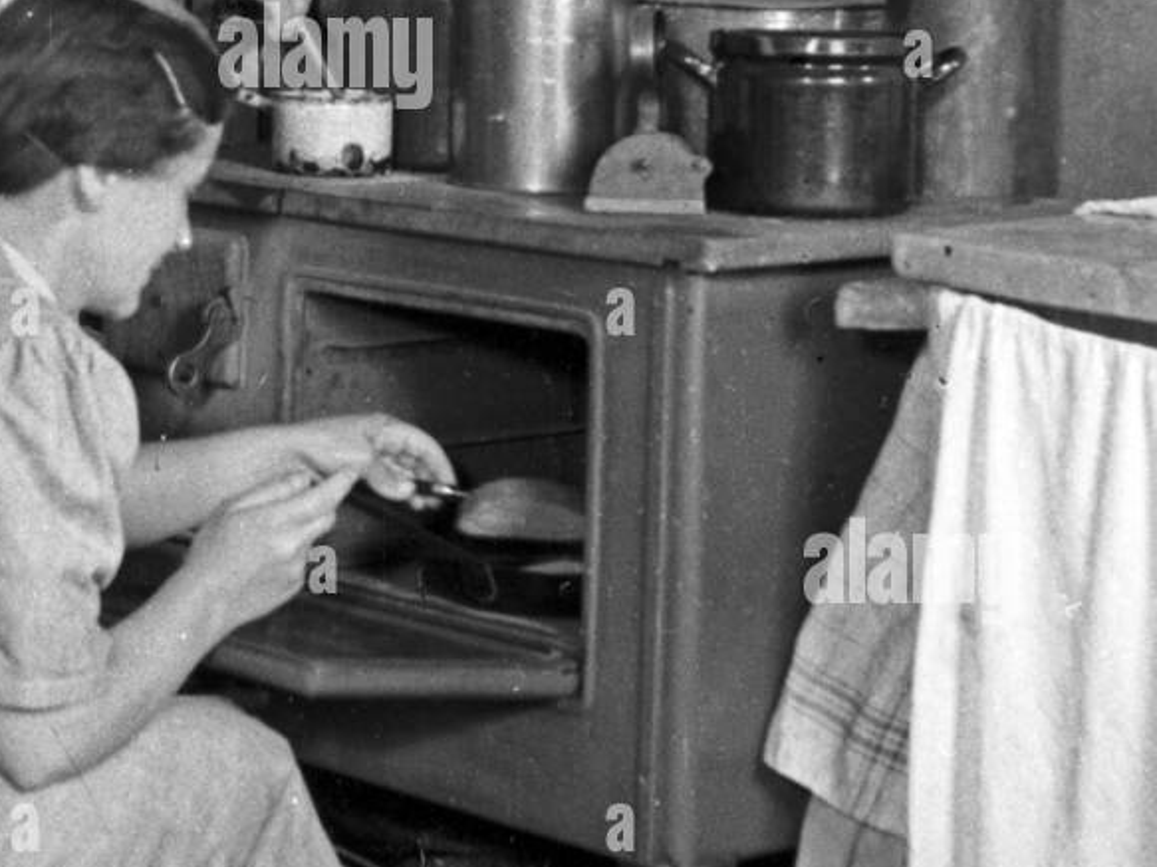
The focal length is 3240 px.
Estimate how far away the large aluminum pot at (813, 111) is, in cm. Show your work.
Opposite edges: (662, 58), (964, 58)
Physical size ≈ 25.6 cm
Size in the image = 964 - 662 = 302 px
Depth = focal length * physical size / size in the image = 3240 * 25.6 / 302 = 274.6 cm
